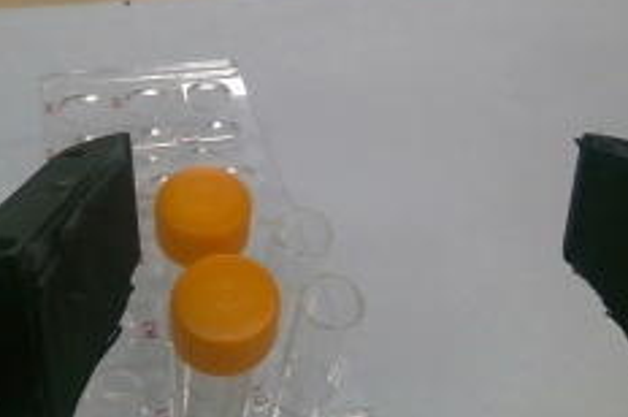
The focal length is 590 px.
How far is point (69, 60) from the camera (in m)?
0.350
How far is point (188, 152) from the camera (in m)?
0.210
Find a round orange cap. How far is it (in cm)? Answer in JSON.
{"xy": [226, 293], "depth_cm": 11.1}
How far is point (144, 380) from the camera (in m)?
0.149
